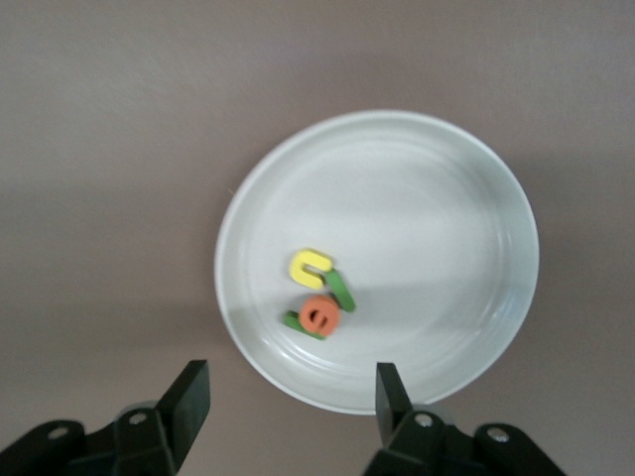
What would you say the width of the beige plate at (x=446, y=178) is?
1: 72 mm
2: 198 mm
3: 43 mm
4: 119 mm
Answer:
2
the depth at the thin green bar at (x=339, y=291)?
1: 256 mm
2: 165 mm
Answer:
1
